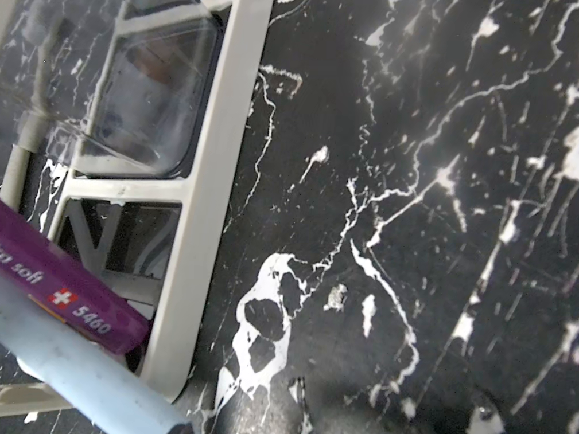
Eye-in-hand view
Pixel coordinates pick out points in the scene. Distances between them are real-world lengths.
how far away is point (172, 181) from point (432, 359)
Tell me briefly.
4.0 inches or so.
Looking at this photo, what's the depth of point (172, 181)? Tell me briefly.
5.6 inches or so.
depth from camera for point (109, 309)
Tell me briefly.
Estimated at 4.6 inches.
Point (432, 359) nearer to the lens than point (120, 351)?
yes
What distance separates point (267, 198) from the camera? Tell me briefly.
5.5 inches, roughly.
